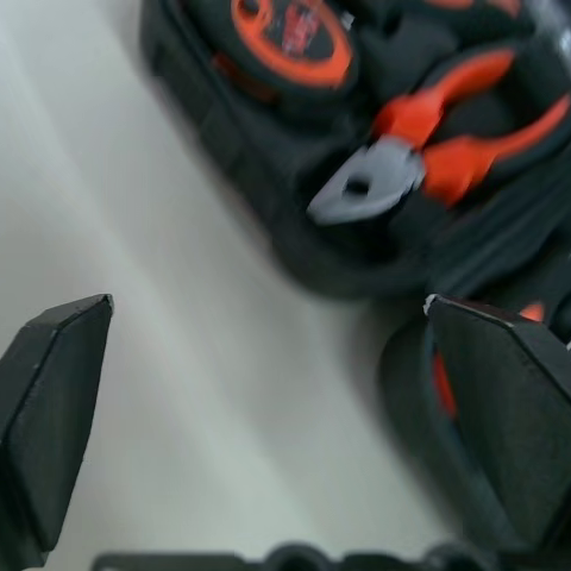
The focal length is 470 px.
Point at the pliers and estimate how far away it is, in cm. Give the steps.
Location: (399, 165)
Endpoints: (407, 95), (465, 195)
Apparent span = √((465 − 407)² + (195 − 95)²) = 116 px
Real span ≈ 4.1 cm
Distance from the camera = focal length × real span / apparent span = 470 × 4.1 / 116 = 16.6 cm
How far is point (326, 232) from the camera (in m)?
0.139
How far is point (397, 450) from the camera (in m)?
0.143
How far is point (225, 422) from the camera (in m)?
0.131
